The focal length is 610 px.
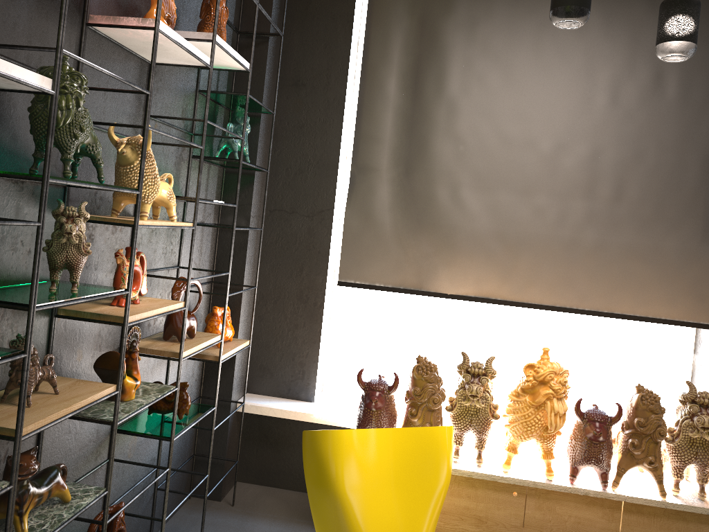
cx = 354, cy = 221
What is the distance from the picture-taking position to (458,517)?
308 cm

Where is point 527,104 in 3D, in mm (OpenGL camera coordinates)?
(1040, 699, -3673)

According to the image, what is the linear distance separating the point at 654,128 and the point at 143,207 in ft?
9.51

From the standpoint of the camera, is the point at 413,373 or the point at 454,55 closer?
the point at 413,373

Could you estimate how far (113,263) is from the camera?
246 cm

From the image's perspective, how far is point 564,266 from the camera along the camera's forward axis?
362cm

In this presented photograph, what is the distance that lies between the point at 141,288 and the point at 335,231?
1.70 m

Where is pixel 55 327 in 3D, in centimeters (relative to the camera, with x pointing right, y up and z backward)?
(-103, -37, -210)

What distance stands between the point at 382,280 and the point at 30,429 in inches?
94.3

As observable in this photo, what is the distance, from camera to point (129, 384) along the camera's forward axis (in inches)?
89.7

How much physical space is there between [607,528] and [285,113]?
2886 mm

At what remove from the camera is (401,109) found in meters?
3.80

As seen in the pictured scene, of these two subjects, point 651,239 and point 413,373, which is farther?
point 651,239

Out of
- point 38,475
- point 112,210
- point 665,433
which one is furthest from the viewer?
point 665,433

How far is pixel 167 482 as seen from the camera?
2543 millimetres

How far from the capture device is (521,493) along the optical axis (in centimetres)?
304

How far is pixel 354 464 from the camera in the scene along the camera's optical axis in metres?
2.37

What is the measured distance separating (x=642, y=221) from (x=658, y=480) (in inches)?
55.6

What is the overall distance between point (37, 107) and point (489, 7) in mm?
2795

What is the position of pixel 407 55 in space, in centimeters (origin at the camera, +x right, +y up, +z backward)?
(33, 103, -380)

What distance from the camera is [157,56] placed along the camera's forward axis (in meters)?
2.47

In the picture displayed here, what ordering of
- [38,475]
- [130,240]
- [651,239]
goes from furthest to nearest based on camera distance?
[651,239] → [130,240] → [38,475]

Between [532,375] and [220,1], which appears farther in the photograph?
[532,375]
